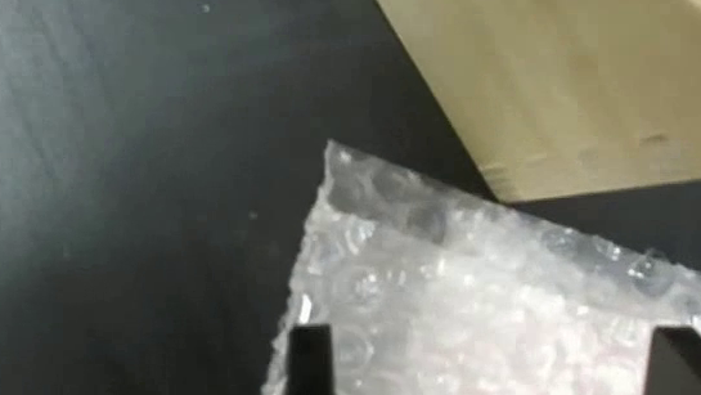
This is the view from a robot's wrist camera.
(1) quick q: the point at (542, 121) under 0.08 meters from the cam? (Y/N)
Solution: N
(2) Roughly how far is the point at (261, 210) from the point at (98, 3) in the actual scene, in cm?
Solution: Around 5.5 centimeters.
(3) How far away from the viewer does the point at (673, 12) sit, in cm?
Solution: I'd estimate 14.2 centimeters.
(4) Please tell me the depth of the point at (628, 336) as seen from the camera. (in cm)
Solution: About 22.9 centimeters from the camera.
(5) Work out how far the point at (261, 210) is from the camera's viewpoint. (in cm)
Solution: 20.5 centimeters, roughly.
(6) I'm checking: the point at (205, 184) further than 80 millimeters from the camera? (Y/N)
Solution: Y
